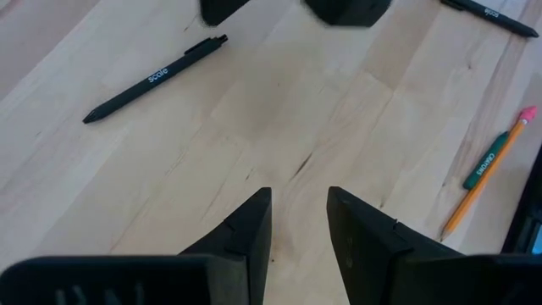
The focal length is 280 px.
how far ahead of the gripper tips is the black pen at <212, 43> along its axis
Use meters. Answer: Close to 0.180 m.
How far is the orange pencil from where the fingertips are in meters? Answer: Looks like 0.365 m.
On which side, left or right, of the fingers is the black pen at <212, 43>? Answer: Left, that's it.
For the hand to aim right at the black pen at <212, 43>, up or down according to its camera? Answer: Up.
